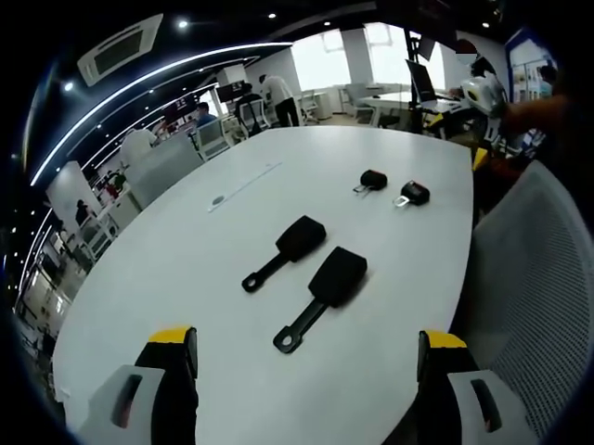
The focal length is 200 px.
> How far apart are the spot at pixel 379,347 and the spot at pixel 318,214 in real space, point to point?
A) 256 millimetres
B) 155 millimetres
A
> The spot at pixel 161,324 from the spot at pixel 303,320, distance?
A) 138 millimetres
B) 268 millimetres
B
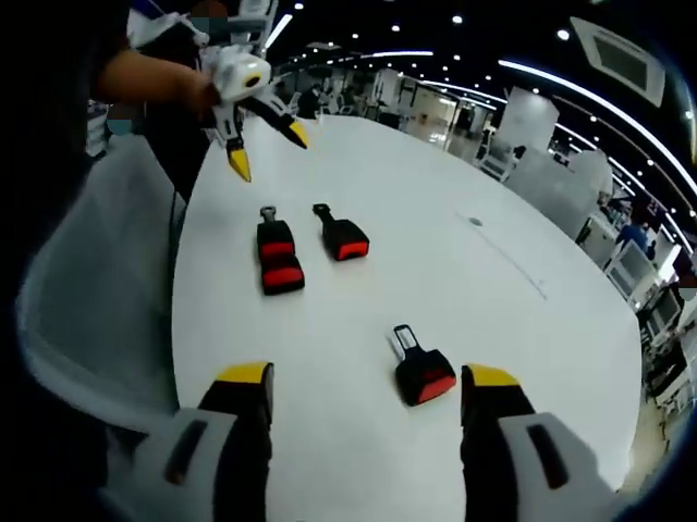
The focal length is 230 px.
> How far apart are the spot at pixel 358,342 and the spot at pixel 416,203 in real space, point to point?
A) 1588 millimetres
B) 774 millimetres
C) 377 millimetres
C
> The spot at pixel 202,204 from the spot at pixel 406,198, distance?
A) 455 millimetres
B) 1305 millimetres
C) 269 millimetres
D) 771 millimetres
A
